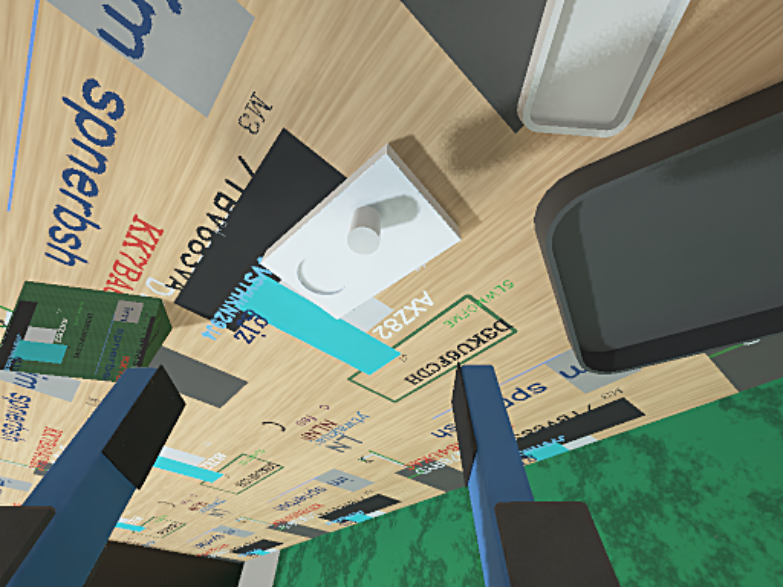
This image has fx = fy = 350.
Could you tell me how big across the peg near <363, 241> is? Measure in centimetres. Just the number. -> 2
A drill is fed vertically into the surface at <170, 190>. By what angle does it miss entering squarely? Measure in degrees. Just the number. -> 0
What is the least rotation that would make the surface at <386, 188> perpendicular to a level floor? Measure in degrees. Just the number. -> 90
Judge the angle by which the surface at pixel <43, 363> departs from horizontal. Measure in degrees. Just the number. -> 57
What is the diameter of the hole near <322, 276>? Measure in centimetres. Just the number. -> 4
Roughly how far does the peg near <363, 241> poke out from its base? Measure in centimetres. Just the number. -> 2
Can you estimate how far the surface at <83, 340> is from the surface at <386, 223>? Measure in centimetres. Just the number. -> 25
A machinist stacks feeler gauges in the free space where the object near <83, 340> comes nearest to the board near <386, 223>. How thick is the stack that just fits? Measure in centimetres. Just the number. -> 11
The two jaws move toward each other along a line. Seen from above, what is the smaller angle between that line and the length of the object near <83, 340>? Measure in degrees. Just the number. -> 10
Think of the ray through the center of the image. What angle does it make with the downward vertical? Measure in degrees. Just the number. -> 42
